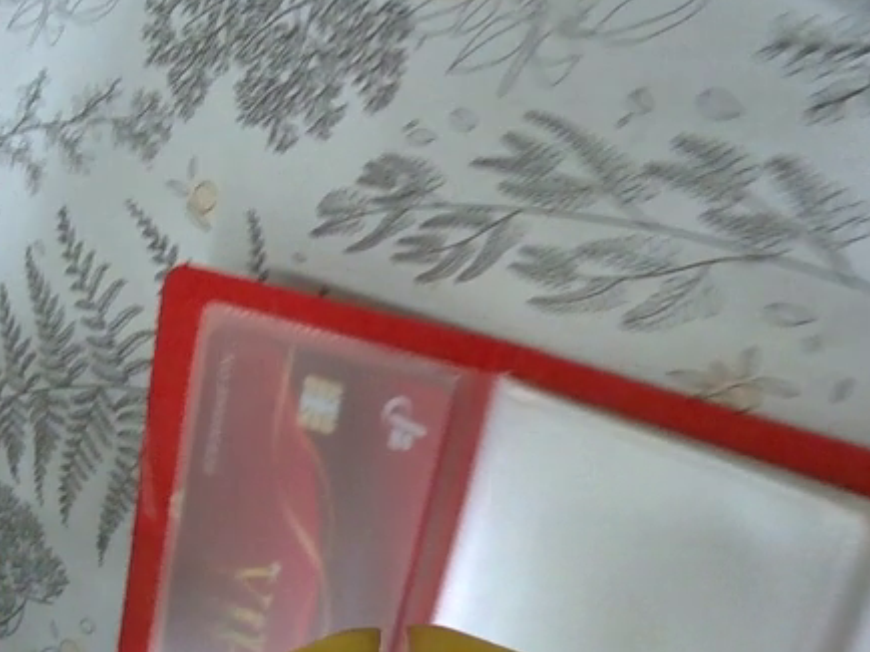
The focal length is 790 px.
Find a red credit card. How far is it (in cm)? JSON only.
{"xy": [313, 428], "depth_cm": 16.1}
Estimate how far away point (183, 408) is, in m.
0.170
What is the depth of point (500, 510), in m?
0.154
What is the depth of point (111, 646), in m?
0.225
